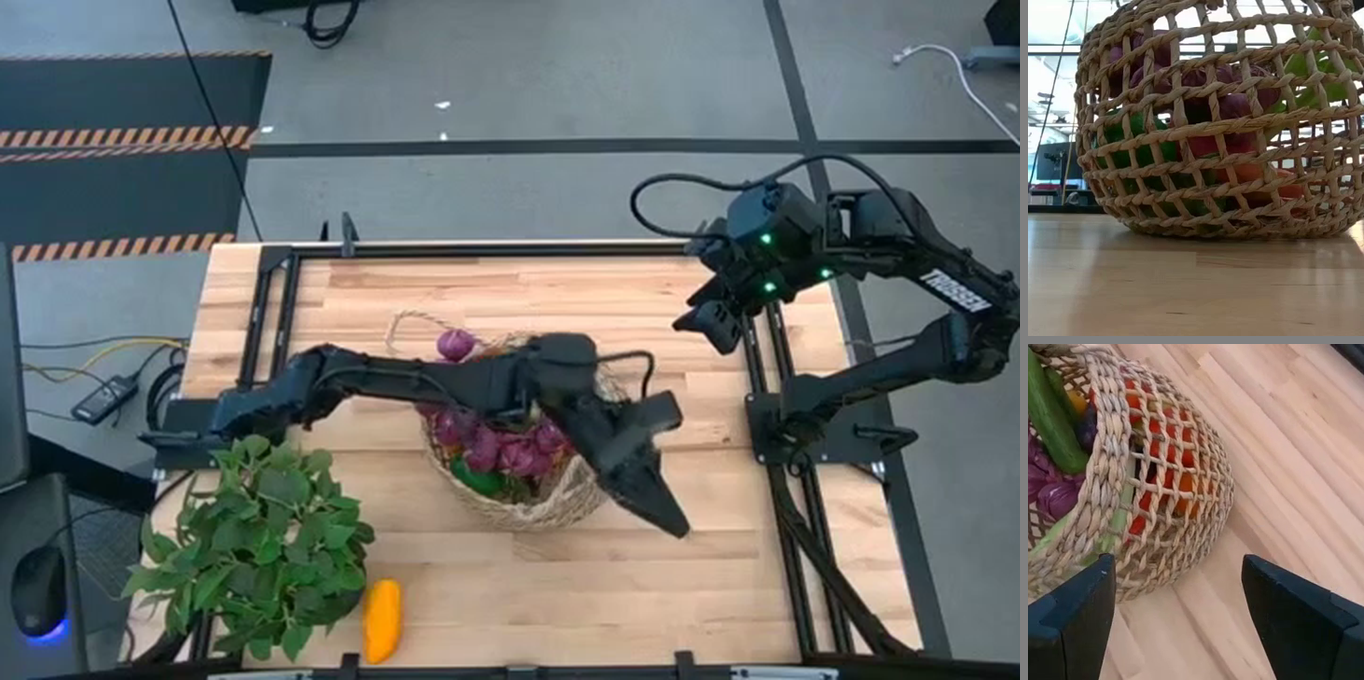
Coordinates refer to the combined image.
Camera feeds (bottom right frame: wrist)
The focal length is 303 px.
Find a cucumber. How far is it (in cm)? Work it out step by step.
Location: (1048, 408)
Opposite edges: (1031, 419), (1060, 403)
Size in pixels = √((1060 - 1031)² + (419 - 403)²) = 33 px
Actual size ≈ 3.9 cm
Distance from the camera = focal length × actual size / size in pixels = 303 × 3.9 / 33 = 35.8 cm
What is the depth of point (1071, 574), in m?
0.26
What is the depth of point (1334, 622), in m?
0.06
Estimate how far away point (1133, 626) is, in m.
0.45
